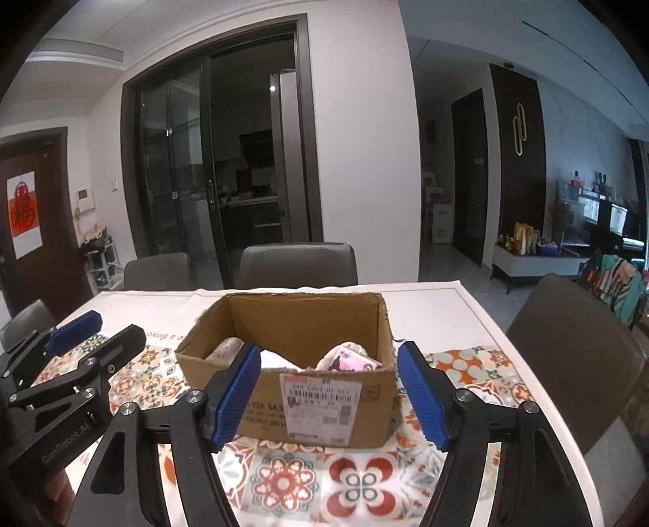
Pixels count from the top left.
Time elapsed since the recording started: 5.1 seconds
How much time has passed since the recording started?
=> 5.1 seconds have passed since the recording started.
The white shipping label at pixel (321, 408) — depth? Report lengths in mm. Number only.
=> 225
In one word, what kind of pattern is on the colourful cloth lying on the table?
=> Floral
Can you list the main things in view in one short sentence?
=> I can see an open cardboard box, a dining table with a patterned cloth, dark chairs, black grippers with blue pads, and doors.
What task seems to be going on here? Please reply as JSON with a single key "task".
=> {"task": "handling a cardboard box or its contents on a table with grippers"}
